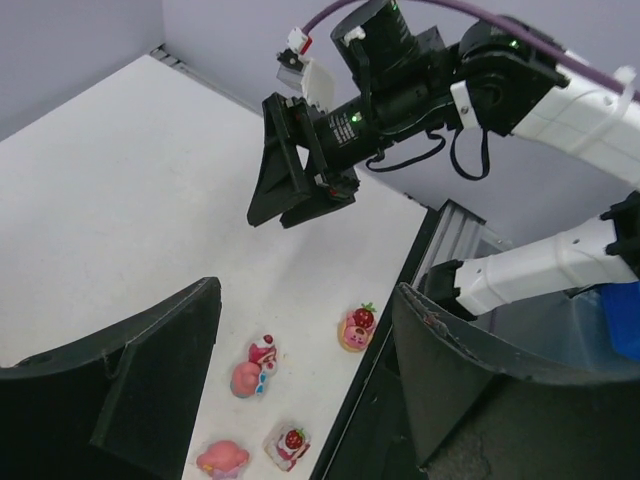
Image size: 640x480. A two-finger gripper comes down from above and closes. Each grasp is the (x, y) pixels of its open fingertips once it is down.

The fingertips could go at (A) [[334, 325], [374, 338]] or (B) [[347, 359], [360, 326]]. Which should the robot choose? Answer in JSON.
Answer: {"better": "A", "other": "finger_hits_object"}

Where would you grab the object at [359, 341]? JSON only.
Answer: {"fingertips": [[334, 329], [375, 334]]}

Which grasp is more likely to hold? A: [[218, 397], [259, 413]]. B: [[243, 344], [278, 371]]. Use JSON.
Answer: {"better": "B", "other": "misses"}

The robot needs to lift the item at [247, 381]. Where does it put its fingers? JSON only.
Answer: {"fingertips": [[236, 348], [277, 378]]}

